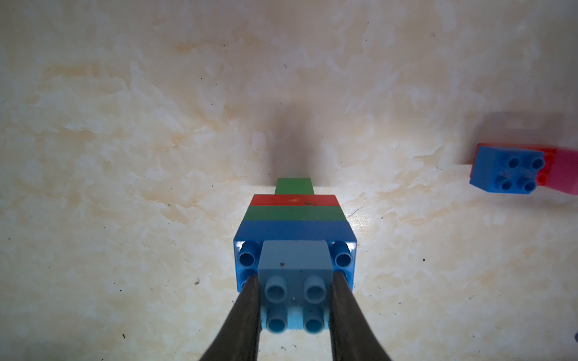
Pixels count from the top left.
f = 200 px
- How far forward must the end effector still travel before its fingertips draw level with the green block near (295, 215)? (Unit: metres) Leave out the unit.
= 0.038
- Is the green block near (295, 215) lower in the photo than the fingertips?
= Nope
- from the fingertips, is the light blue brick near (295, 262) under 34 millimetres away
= Yep
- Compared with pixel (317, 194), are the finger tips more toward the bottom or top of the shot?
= Bottom
